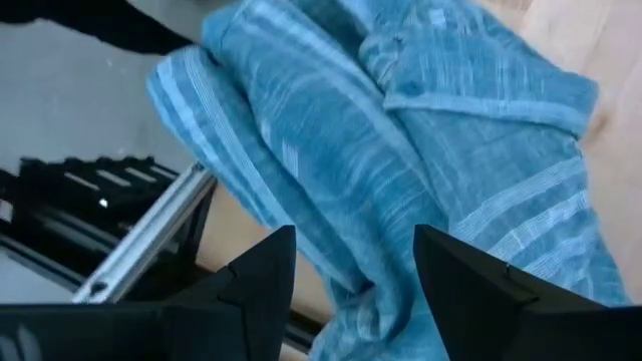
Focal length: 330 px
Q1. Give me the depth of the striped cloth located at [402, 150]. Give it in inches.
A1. About 6.0 inches

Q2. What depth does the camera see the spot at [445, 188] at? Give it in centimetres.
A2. About 14.2 centimetres

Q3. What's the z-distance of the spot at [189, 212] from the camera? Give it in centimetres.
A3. About 28.1 centimetres

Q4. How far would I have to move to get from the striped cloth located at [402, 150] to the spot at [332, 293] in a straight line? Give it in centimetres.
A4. About 8.9 centimetres

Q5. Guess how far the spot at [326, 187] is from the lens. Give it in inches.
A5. About 6.4 inches

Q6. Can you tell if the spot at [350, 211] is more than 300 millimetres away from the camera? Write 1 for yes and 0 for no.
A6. 0

